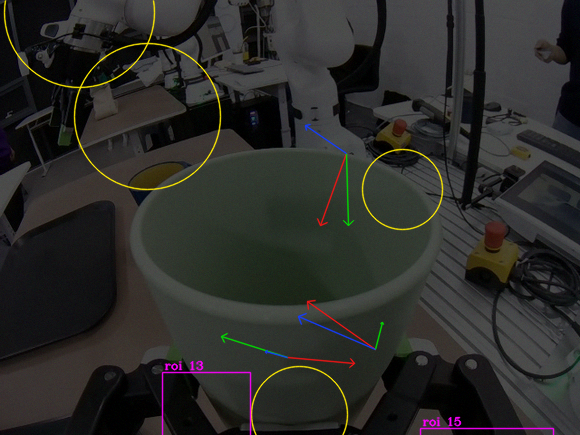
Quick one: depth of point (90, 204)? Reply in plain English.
From where the picture was taken, point (90, 204) is about 576 millimeters away.
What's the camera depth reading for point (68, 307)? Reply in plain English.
Point (68, 307) appears at a camera distance of 371 millimeters.
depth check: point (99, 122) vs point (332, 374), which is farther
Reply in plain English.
Of point (99, 122) and point (332, 374), the one farther from the camera is point (99, 122).
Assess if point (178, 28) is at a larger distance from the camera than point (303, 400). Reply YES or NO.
YES.
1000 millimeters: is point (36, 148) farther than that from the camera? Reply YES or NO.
YES.
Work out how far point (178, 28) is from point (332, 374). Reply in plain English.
The distance of point (178, 28) from point (332, 374) is about 534 millimeters.
